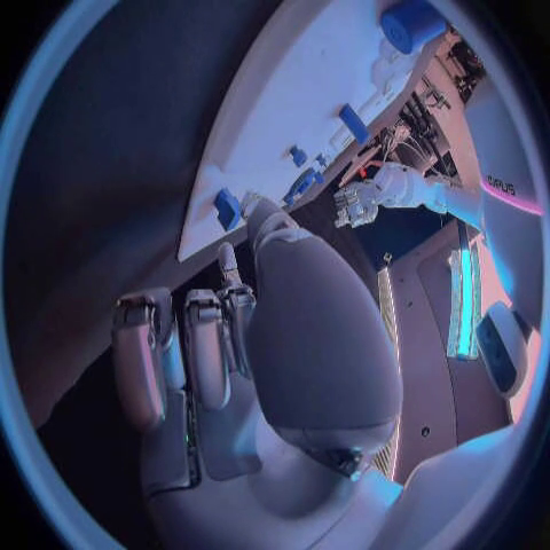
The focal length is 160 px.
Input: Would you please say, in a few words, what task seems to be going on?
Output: Handling small objects at a table
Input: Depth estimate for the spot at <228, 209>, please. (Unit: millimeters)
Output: 121
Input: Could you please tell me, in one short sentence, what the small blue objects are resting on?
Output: The small blue objects are resting on a white tabletop.
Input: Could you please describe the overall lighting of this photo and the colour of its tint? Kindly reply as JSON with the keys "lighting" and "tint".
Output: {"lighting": "dim", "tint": "bluish-purple"}
